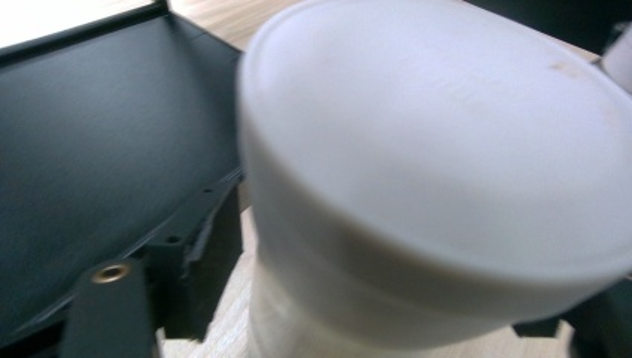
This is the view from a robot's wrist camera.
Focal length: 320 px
Is the separation between the surface at <52, 164> and the camera under 3 in?
A: No B: Yes
Answer: A
